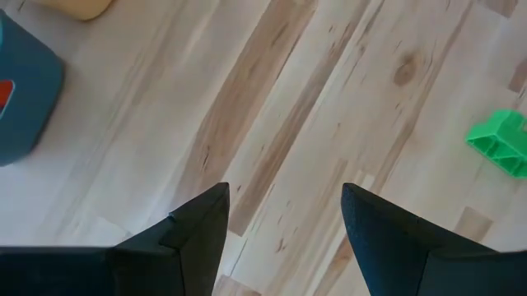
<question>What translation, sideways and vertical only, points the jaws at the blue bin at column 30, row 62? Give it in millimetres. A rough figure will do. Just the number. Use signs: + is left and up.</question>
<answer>[199, 49]</answer>
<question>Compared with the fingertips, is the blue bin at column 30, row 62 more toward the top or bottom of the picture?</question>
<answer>top</answer>
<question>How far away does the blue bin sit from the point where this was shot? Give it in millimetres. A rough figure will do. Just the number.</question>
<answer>211</answer>
